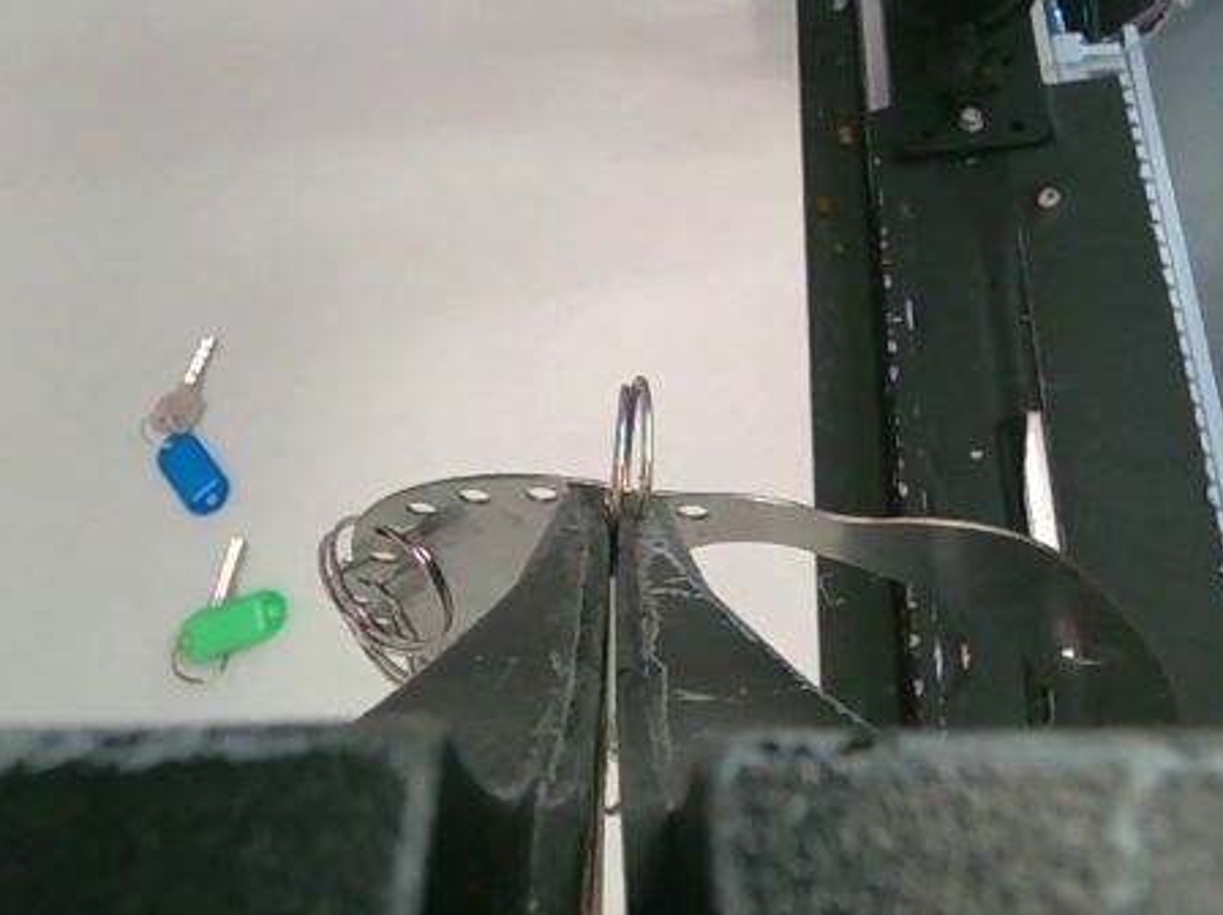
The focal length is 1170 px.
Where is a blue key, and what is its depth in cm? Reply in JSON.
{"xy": [192, 472], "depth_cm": 54.2}
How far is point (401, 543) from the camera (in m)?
0.168
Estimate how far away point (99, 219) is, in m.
0.638
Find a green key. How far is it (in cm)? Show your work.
Location: (232, 627)
Edges: (177, 650), (284, 602)
Apparent size = sqrt((284 - 177)**2 + (650 - 602)**2) = 117 px
Physical size ~ 5.0 cm
Distance from the camera = focal length * physical size / apparent size = 1170 * 5.0 / 117 = 50.0 cm
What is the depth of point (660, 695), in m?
0.085
